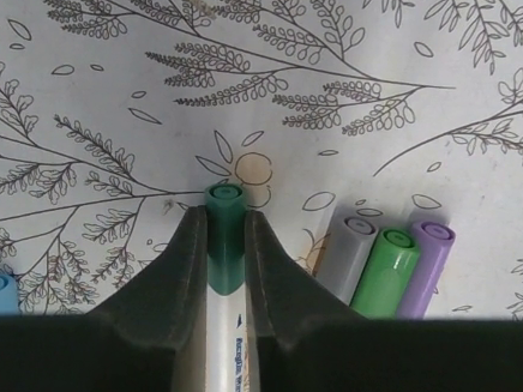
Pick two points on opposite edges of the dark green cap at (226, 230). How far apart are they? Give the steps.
Physical size: about 3.2 cm
Opposite edges: (226, 182), (226, 294)
Size in the image = 294 - 182 = 112 px
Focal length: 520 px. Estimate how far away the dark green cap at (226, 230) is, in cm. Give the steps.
Distance from the camera = focal length * physical size / size in the image = 520 * 3.2 / 112 = 14.9 cm
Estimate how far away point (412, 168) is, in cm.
14.3
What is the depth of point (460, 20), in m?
0.13
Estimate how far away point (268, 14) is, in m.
0.13
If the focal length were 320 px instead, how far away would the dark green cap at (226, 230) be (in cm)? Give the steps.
Distance from the camera = focal length * physical size / size in the image = 320 * 3.2 / 112 = 9.1 cm
